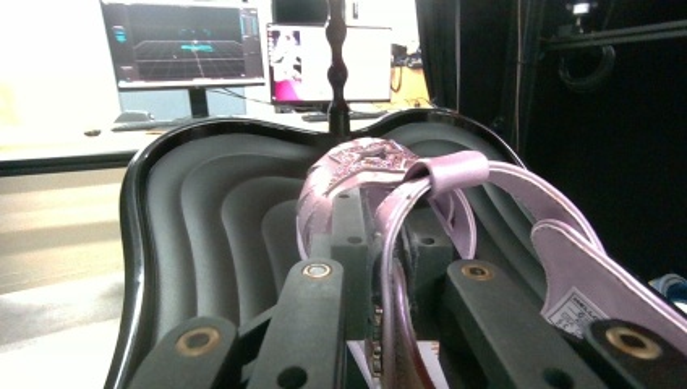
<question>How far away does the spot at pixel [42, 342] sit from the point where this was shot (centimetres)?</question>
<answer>It's about 112 centimetres away.</answer>
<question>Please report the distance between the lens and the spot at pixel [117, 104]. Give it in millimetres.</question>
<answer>The depth is 1956 millimetres.</answer>
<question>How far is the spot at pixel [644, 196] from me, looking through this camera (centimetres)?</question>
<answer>The camera is 121 centimetres from the spot at pixel [644, 196].</answer>
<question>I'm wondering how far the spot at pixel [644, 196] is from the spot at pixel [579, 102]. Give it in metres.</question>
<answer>That's roughly 0.41 metres.</answer>
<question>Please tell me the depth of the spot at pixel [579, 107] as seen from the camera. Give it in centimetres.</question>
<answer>It's 134 centimetres away.</answer>
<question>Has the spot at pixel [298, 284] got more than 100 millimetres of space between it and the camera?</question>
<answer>Nope.</answer>
